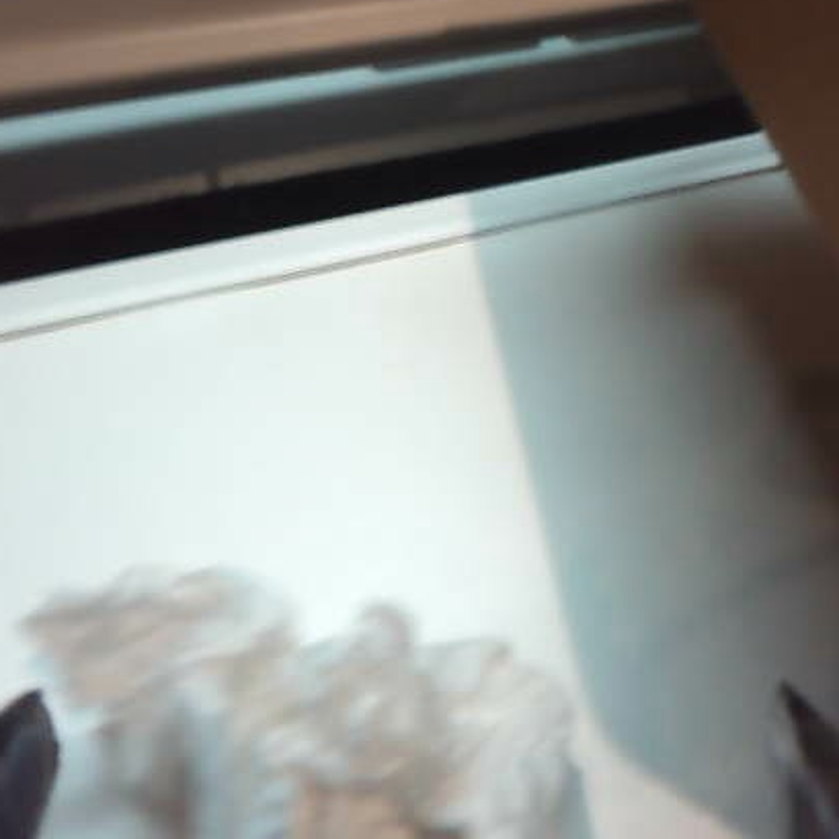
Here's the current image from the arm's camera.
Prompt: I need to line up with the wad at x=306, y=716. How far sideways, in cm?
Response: 2.1 cm to the left

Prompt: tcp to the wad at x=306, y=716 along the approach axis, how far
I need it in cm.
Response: 3.5 cm

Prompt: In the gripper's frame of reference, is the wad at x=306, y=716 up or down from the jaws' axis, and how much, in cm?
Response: 4.2 cm down

